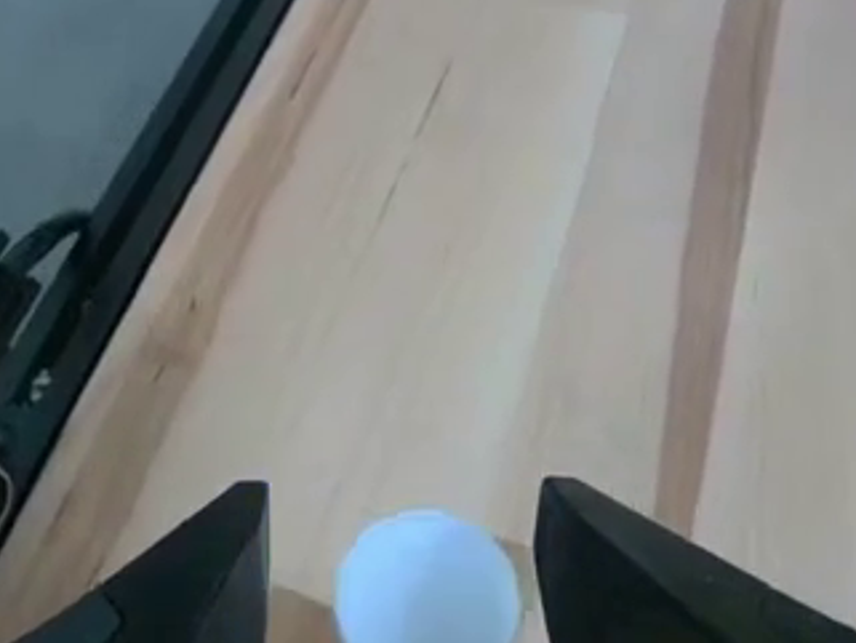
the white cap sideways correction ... 0.004 m right.
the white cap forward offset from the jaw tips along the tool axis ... 0.007 m.
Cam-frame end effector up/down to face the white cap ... Down.
